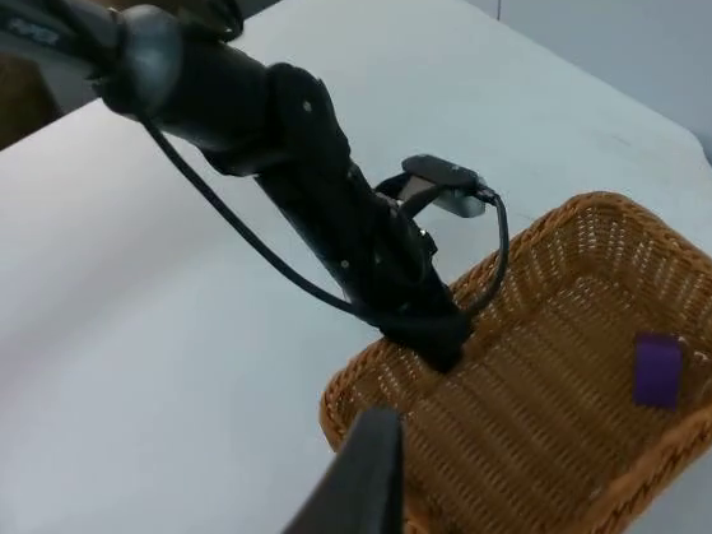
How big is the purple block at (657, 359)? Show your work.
Physical size ≈ 5.3 cm
Endpoints: (656, 405), (659, 335)
Apparent size = √((659 - 656)² + (405 - 335)²) = 70 px
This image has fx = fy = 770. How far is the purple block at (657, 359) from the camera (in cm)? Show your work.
Distance = focal length · physical size / apparent size = 770 · 5.3 / 70 = 58.3 cm
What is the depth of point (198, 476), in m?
0.591
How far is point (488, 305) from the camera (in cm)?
62.1
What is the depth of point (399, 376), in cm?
58.6
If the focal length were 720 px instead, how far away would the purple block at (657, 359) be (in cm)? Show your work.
Distance = focal length · physical size / apparent size = 720 · 5.3 / 70 = 54.5 cm
